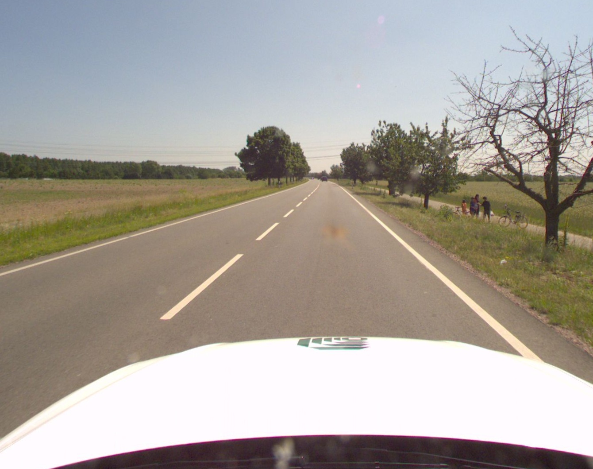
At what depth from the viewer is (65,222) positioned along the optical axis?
13.6 meters

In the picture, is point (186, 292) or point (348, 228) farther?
point (348, 228)

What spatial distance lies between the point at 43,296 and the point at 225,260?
9.80 feet

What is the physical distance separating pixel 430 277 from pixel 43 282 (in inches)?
227

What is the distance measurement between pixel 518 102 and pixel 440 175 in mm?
13326

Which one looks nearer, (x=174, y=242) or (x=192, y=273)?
(x=192, y=273)

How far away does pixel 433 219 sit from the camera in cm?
1609

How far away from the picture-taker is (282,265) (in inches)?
304

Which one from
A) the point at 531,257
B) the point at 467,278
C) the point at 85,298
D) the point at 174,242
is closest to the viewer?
the point at 85,298

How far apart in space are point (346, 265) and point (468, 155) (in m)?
7.28

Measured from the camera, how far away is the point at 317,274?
22.8ft

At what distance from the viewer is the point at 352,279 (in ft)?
21.6

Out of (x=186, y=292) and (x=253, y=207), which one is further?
(x=253, y=207)

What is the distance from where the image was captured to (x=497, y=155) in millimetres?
10486

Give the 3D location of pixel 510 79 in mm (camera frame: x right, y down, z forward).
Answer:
(5372, -3796, 9989)

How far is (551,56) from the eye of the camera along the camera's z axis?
1000cm

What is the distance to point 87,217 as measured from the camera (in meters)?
15.9

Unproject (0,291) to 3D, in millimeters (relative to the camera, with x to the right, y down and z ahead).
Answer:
(-4072, 736, 6435)

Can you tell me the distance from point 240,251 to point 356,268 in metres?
2.92

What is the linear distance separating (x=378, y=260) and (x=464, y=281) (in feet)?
6.40

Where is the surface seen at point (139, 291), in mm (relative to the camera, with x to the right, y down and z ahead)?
(-2113, 733, 6174)

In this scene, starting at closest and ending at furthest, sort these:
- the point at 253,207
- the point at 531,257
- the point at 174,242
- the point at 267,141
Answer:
the point at 531,257, the point at 174,242, the point at 253,207, the point at 267,141

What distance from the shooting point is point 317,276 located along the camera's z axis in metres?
6.88
